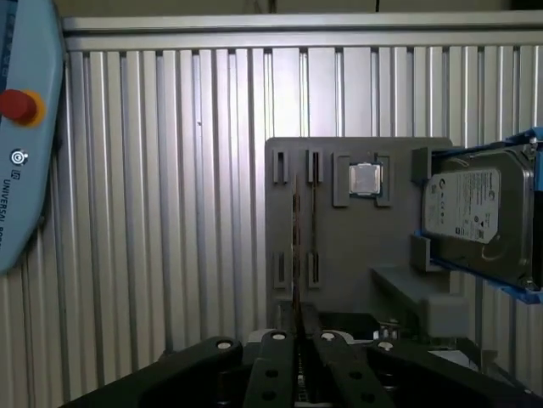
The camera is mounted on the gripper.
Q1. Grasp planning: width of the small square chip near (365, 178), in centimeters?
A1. 3.3 cm

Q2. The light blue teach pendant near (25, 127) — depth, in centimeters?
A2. 33.4 cm

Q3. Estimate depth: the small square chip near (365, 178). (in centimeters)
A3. 35.7 cm

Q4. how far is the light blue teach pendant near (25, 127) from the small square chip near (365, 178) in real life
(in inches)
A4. 13.8 in

